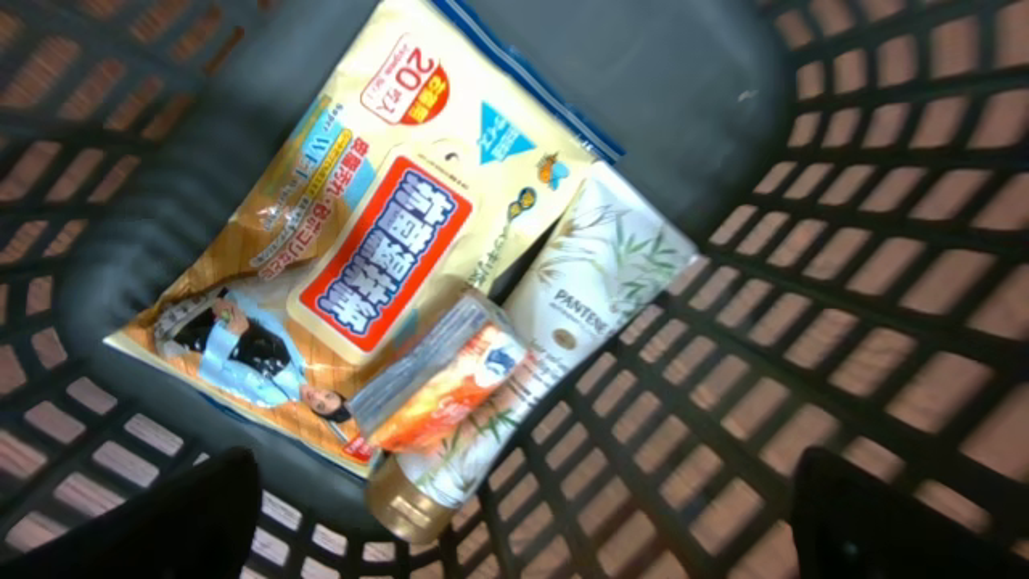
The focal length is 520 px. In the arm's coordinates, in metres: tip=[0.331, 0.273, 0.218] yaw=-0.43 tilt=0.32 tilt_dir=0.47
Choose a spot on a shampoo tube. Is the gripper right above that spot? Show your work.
Shampoo tube: pixel (616, 254)
Spot straight below the gripper: (451, 305)
Error right in the image ≈ 0.086 m
Error up in the image ≈ 0.016 m
Image right, in the arm's axes = (cos(yaw), sin(yaw)) = (cos(-0.43), sin(-0.43)) = (0.909, -0.417)
Image up, in the arm's axes = (-sin(yaw), cos(yaw)) = (0.417, 0.909)
Move = error right × image right + error up × image up = 0.086 × (0.909, -0.417) + 0.016 × (0.417, 0.909) = (0.085, -0.021) m
Target = tip + move = (0.331, 0.273) + (0.085, -0.021) = (0.416, 0.252) m
Distance to move = √(0.085² + (-0.021)²) = 0.088 m
Lined up (within 0.02 m)? 0.088 ≥ 0.02, so no
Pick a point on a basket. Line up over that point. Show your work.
Basket: pixel (815, 119)
Spot straight below the gripper: (451, 305)
Error right in the image ≈ 0.191 m
Error up in the image ≈ 0.085 m
Image right, in the arm's axes = (cos(yaw), sin(yaw)) = (cos(-0.43), sin(-0.43)) = (0.909, -0.417)
Image up, in the arm's axes = (-sin(yaw), cos(yaw)) = (0.417, 0.909)
Move = error right × image right + error up × image up = 0.191 × (0.909, -0.417) + 0.085 × (0.417, 0.909) = (0.209, -0.002) m
Target = tip + move = (0.331, 0.273) + (0.209, -0.002) = (0.540, 0.271) m
Distance to move = √(0.209² + (-0.002)²) = 0.209 m
Lined up before moving (within 0.02 m)? 0.209 ≥ 0.02, so no
